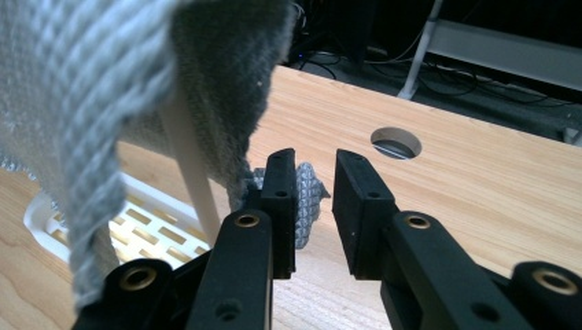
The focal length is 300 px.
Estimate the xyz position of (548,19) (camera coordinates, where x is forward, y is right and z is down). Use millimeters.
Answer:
(1367, 1187, -666)

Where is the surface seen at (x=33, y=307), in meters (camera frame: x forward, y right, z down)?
(0.179, -0.154, 0.086)

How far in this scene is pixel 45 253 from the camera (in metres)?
0.203

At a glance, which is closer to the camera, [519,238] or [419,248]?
[419,248]

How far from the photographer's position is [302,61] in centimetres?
180.8

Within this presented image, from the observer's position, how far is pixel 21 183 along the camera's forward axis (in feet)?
0.811

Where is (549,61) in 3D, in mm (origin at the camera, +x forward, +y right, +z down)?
(1177, 1030, -411)

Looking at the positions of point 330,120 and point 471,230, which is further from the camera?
point 330,120

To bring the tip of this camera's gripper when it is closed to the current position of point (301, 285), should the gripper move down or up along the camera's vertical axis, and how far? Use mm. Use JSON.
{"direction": "down", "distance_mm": 71}

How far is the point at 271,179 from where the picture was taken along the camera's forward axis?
8.8cm

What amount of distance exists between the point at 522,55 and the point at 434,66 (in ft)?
1.848

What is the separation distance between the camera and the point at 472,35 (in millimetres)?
1252

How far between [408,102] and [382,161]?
11.4 centimetres

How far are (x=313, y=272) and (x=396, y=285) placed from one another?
13.3 centimetres

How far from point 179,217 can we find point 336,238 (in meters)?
0.114

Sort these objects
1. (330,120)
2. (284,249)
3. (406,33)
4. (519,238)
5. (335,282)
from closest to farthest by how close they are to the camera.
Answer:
(284,249) → (335,282) → (519,238) → (330,120) → (406,33)

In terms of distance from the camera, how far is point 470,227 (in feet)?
0.743

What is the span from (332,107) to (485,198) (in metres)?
0.173

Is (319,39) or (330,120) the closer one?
(330,120)

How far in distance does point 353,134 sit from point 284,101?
0.092 m

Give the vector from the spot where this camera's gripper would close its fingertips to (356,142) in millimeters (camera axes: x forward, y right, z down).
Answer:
(184, 56, -29)

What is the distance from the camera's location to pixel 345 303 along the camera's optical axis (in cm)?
18.5

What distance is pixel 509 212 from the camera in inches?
9.33

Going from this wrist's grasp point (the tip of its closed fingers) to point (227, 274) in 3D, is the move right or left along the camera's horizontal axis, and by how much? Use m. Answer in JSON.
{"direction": "left", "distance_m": 0.021}

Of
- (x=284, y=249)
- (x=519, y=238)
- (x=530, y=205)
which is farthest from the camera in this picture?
(x=530, y=205)

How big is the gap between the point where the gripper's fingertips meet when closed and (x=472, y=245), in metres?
0.169

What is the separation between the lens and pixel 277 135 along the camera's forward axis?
301 mm
